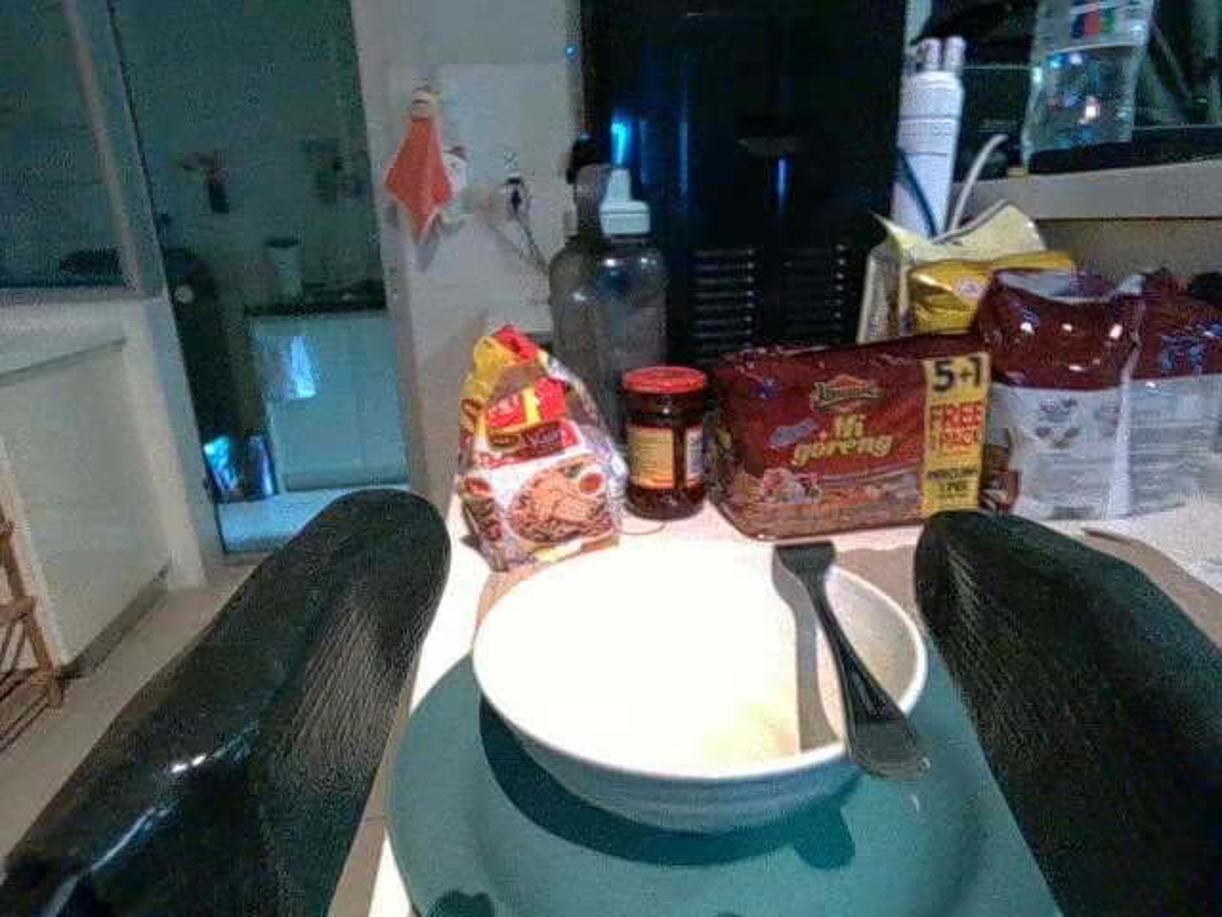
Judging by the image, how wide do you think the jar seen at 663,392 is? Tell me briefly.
Roughly 0.055 m.
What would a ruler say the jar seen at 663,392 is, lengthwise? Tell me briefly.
It measures roughly 0.115 m.
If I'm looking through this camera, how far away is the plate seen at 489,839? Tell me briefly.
About 0.271 m.
